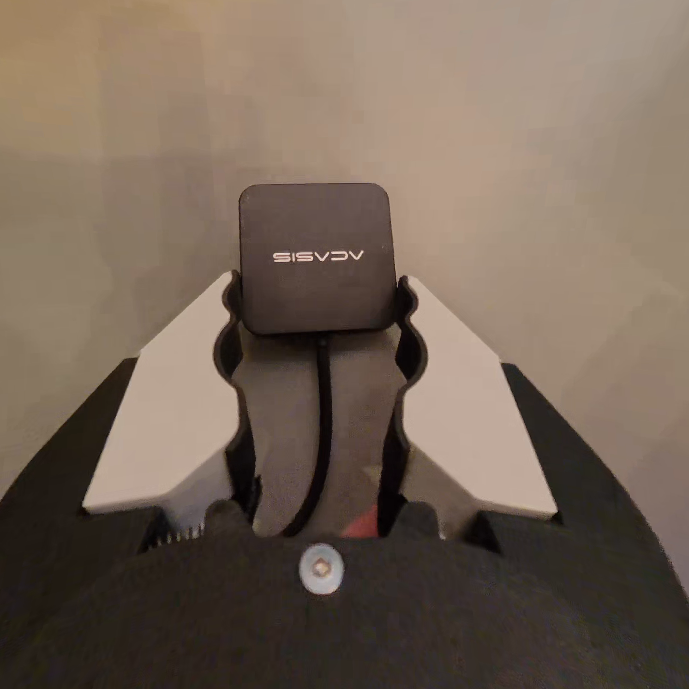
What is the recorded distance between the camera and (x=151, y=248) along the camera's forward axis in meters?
0.16

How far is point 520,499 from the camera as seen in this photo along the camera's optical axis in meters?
0.07

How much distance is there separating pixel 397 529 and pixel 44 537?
0.176ft

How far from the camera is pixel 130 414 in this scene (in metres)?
0.07

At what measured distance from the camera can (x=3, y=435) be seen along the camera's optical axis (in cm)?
15.2

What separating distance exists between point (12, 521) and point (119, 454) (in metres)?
0.02

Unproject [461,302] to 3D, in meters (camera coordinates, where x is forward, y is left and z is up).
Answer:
(0.159, -0.048, 0.019)

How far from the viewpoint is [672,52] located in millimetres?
171

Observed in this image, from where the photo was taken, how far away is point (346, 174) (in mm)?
166

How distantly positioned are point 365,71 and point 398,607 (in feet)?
0.68

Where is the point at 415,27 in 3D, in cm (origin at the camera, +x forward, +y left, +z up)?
(17.4, -3.4, 15.7)

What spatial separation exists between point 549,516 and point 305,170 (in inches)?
6.18

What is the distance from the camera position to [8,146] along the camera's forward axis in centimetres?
16.8

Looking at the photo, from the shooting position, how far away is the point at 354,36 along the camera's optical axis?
174 millimetres

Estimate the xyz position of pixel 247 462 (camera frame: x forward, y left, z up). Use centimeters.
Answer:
(7.8, 2.0, -2.4)

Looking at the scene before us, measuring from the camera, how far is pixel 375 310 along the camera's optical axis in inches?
5.69

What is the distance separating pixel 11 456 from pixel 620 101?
0.31m
